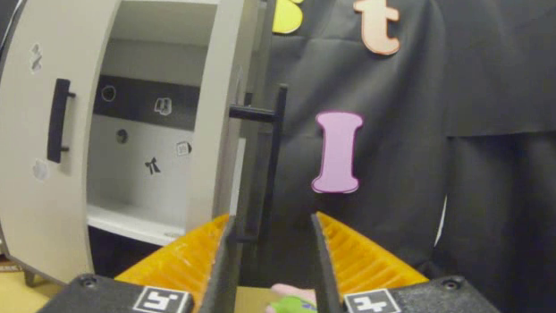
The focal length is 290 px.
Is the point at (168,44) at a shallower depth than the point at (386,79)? yep
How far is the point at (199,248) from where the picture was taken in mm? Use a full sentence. The estimated depth of the point at (199,248) from the camera is 117 mm.
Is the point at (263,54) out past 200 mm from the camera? yep
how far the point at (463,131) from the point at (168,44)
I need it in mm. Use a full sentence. The 3D distance between the point at (463,131) and the point at (168,44) comes to 985 mm.
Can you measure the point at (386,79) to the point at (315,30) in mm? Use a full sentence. A straight line from the point at (386,79) to the point at (315,30) would be 321 mm long.
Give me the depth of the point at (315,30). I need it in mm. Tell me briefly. The depth of the point at (315,30) is 918 mm.
